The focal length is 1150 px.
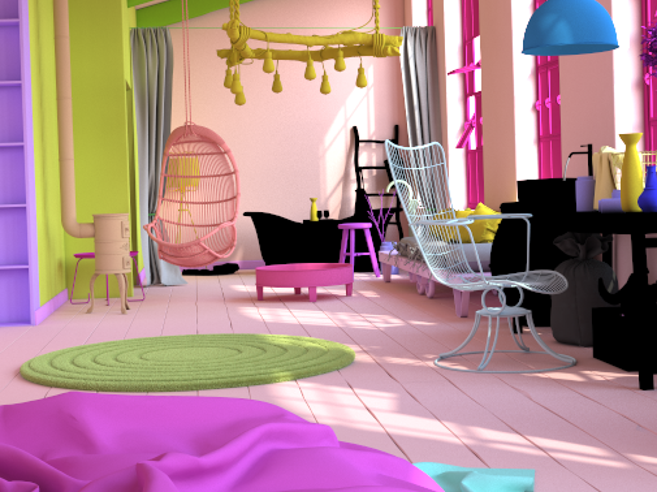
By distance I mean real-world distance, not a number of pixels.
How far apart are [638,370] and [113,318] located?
4639 millimetres

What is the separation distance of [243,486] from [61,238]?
8.71 metres

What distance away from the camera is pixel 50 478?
90.5 inches

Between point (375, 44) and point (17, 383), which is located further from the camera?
point (375, 44)

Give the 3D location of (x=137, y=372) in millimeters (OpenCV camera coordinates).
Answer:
(-992, 657, 5969)

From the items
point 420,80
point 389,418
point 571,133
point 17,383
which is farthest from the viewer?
point 420,80

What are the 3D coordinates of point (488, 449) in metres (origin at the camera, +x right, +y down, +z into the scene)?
(0.59, 0.75, 4.27)

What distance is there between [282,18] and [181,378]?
30.3ft

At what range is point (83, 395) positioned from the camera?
278 centimetres

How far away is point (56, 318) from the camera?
30.5 ft

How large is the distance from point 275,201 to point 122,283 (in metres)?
5.11

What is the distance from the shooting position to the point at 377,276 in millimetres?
12515

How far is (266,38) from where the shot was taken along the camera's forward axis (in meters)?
9.45

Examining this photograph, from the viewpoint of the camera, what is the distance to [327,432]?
2867 mm

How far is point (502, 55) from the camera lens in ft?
32.9

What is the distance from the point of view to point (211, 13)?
14224 millimetres

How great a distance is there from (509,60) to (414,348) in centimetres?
374

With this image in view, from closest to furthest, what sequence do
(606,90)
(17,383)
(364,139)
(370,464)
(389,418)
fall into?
1. (370,464)
2. (389,418)
3. (17,383)
4. (606,90)
5. (364,139)

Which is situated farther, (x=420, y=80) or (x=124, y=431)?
(x=420, y=80)

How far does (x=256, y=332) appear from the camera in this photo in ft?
26.1

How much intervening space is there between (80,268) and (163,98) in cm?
231

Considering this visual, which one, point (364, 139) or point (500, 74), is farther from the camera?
point (364, 139)

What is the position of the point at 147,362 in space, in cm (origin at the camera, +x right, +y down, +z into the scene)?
(-100, 64, 634)
